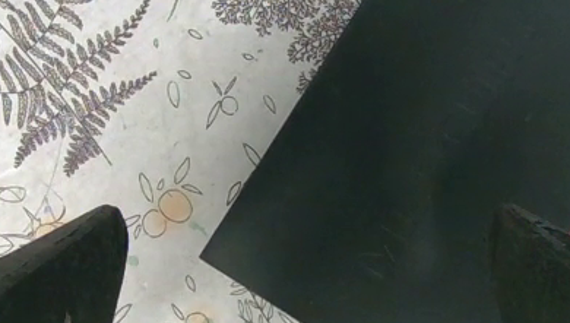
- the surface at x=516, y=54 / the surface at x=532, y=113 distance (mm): 20
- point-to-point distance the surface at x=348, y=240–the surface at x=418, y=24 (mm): 76
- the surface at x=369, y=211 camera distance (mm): 207
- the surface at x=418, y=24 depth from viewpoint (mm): 209
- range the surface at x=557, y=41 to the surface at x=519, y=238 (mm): 109
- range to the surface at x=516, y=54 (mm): 209
